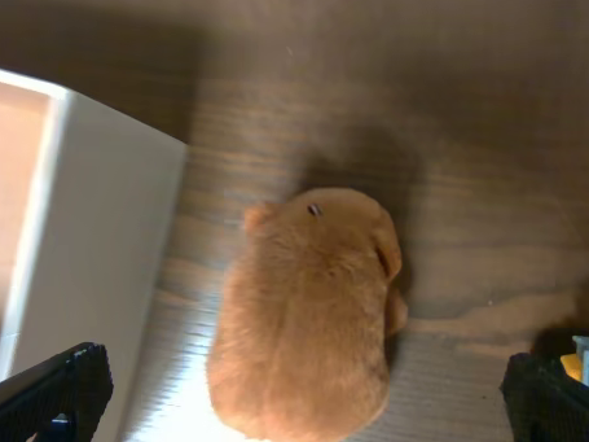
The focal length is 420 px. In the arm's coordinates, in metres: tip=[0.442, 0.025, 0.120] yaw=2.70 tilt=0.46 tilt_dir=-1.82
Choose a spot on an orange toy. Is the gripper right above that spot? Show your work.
Orange toy: pixel (313, 307)
Where the gripper would land: (318, 326)
Offset right in the picture: about -0.002 m
Offset up in the picture: about 0.007 m
Picture right, in the arm's axes = (cos(yaw), sin(yaw)) = (cos(2.70), sin(2.70)) = (-0.904, 0.427)
Picture up, in the arm's axes = (-sin(yaw), cos(yaw)) = (-0.427, -0.904)
Move = offset right * picture right + offset up * picture up = -0.002 * (-0.904, 0.427) + 0.007 * (-0.427, -0.904) = (-0.001, -0.007) m
New position = tip + move = (0.442, 0.025) + (-0.001, -0.007) = (0.441, 0.018) m
Distance to move = sqrt((-0.001)^2 + (-0.007)^2) = 0.007 m
Lined up (within 0.02 m)? 0.007 < 0.02, so yes
